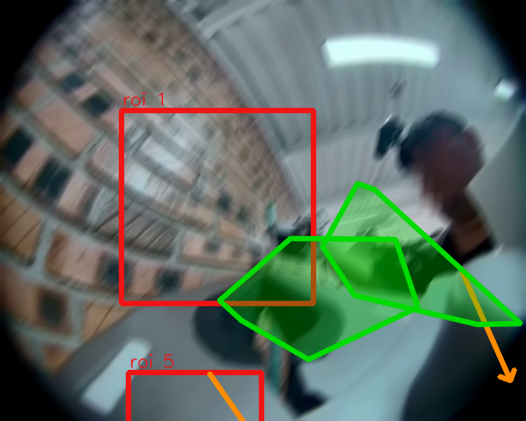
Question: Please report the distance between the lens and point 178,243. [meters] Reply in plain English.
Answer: The depth is 0.171 m.

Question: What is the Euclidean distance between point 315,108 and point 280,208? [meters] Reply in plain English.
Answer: That's roughly 1.318 m.

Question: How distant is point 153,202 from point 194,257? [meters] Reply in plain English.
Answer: Straight line: 0.110 m.

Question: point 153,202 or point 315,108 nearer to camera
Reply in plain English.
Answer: I'd say point 153,202.

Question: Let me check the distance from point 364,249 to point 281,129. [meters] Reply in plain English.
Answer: That's roughly 1.767 m.

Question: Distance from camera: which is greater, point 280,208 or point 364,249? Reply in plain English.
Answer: Point 364,249 is further away.

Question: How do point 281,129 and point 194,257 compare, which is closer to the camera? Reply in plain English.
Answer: Point 194,257 is closer.

